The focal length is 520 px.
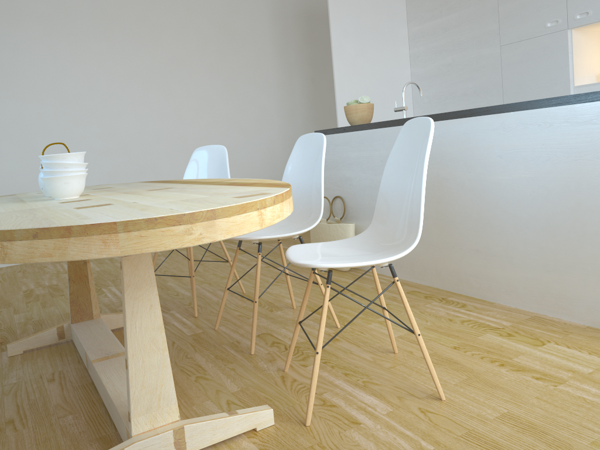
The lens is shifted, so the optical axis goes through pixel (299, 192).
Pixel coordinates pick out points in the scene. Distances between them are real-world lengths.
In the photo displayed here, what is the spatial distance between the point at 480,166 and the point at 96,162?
3.86 m

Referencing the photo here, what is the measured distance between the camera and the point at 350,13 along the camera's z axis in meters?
4.95

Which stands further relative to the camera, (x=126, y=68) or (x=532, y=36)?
(x=126, y=68)

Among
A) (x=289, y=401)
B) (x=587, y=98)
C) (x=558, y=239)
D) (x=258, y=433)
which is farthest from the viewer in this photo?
(x=558, y=239)

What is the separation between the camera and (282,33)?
6.12m

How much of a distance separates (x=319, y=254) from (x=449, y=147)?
119 centimetres

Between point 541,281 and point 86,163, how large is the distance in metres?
1.94

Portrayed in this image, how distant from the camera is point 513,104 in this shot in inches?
91.2

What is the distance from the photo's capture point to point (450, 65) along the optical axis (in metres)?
4.90

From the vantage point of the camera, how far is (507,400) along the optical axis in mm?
1603

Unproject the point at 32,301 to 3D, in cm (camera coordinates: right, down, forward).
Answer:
(-173, 71, 336)

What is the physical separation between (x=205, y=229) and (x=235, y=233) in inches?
2.9

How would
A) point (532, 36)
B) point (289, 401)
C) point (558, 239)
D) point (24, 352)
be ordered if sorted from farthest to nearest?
point (532, 36) > point (24, 352) > point (558, 239) > point (289, 401)

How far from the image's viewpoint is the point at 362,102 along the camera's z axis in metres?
3.45

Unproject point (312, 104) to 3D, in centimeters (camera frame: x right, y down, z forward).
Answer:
(15, -107, 635)

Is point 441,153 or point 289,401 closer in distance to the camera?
point 289,401

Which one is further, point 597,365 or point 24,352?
point 24,352

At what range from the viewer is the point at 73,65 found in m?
4.97

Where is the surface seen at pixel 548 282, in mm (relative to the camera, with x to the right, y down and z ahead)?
(1090, 396, 2272)

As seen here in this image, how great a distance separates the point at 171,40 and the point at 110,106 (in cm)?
97

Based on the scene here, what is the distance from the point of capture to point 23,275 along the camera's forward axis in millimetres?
4257

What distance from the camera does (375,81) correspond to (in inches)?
202

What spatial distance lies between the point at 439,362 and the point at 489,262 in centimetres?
80
